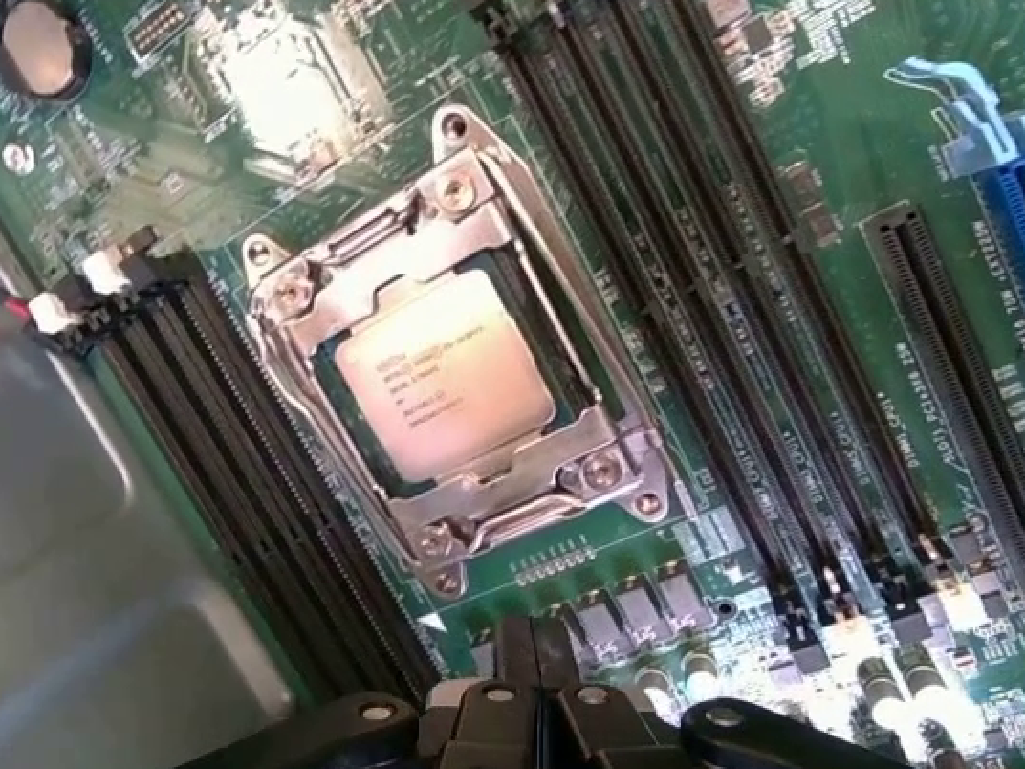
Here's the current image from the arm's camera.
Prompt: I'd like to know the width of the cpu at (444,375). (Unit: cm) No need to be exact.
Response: about 4 centimetres

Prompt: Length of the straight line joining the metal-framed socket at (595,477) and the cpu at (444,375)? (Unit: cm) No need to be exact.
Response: about 4 centimetres

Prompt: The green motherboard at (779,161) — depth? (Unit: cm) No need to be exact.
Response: about 15 centimetres

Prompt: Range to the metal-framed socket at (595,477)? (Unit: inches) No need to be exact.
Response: about 7 inches

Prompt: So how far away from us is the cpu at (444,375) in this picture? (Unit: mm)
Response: about 173 millimetres

